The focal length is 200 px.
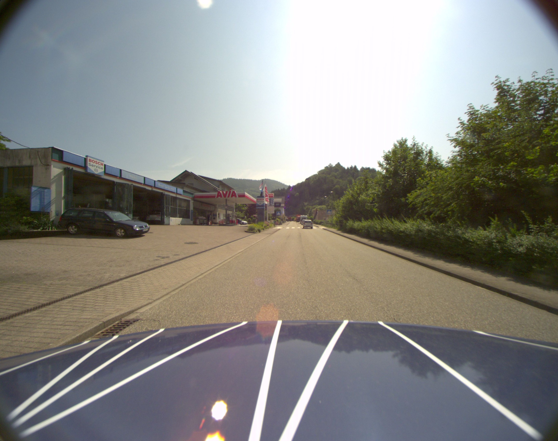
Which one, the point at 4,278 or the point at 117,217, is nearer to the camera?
the point at 4,278

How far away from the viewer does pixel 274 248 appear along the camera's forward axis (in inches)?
458

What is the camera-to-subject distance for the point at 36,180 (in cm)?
1242

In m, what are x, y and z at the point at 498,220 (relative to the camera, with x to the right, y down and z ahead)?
(8.70, -0.10, 7.82)

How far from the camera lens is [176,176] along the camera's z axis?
3607 centimetres

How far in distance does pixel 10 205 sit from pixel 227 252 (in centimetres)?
1275

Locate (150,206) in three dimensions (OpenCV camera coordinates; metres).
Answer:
(-19.57, -2.45, 29.55)

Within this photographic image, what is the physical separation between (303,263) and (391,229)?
6.95m

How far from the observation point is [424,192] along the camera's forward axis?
10186 millimetres

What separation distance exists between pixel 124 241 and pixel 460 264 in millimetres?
15497

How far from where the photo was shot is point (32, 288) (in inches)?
179

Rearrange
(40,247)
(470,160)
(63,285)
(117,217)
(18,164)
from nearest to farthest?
(63,285), (40,247), (470,160), (117,217), (18,164)

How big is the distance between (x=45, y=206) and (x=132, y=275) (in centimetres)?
1211

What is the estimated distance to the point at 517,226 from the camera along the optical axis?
8.94 metres

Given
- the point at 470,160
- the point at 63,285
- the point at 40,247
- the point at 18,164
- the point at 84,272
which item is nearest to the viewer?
the point at 63,285

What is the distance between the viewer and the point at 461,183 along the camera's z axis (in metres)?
8.30

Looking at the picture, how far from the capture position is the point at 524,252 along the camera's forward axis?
193 inches

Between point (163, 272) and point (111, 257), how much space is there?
10.4 ft

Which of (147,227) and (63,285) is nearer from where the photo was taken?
(63,285)

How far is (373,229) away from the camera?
14084 mm

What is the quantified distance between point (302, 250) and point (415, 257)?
5.37 metres

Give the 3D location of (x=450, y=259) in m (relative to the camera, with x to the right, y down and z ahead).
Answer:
(6.44, 1.37, 7.40)

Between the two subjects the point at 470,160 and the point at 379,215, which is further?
the point at 379,215
